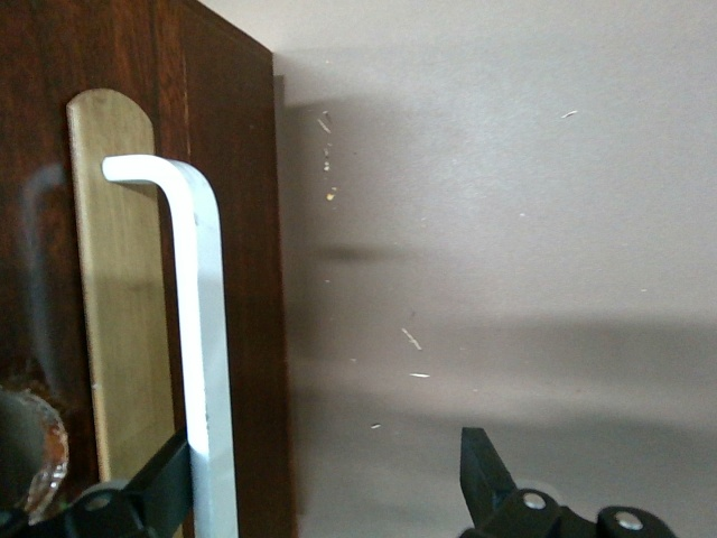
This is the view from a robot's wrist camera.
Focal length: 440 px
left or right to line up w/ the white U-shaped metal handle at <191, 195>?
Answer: left
